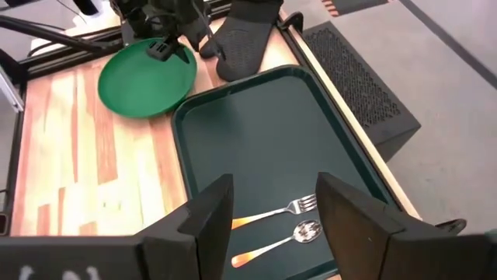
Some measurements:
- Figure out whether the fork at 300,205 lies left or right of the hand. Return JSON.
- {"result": "right"}
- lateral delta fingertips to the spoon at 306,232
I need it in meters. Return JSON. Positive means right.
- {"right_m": 0.093}
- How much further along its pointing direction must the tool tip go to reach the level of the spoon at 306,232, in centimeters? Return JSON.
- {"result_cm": 27.5}
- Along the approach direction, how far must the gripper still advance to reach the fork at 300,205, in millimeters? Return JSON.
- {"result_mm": 312}
